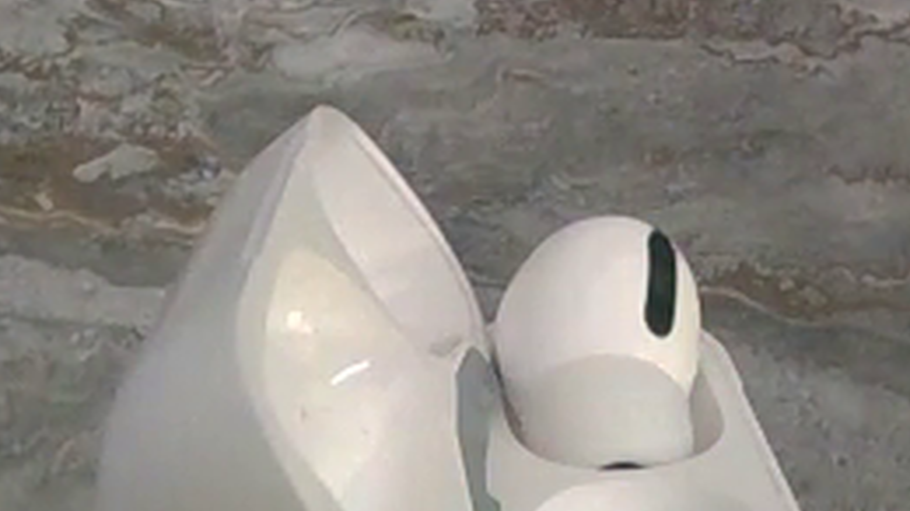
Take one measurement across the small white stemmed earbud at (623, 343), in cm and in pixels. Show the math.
Actual size ≈ 1.4 cm
Edge pixels: (495, 343), (698, 343)
Apparent size = 698 - 495 = 203 px
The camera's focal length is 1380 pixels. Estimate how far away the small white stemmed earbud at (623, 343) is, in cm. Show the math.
Depth = focal length × actual size / apparent size = 1380 × 1.4 / 203 = 9.5 cm
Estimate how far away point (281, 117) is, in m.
0.30
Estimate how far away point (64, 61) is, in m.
0.29
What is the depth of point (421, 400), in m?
0.08
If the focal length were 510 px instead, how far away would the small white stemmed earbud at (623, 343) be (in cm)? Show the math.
Depth = focal length × actual size / apparent size = 510 × 1.4 / 203 = 3.5 cm
